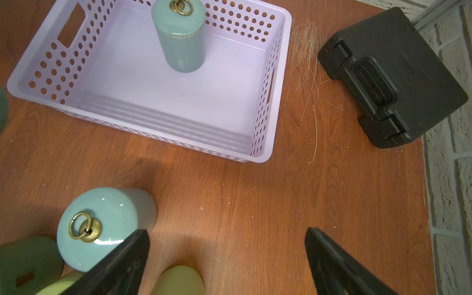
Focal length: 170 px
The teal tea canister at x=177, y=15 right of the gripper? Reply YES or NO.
NO

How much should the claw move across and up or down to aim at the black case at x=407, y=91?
0.318 metres to the right and 0.036 metres up

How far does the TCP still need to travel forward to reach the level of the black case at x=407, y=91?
0.244 metres

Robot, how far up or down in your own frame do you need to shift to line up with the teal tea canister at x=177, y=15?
0.136 metres up

